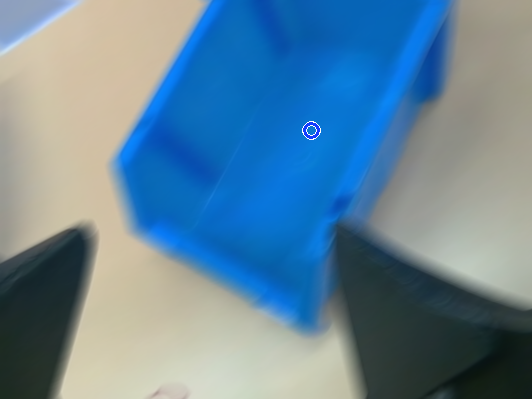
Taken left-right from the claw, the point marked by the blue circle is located 3.1 inches right.
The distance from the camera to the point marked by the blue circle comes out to 14.4 inches.
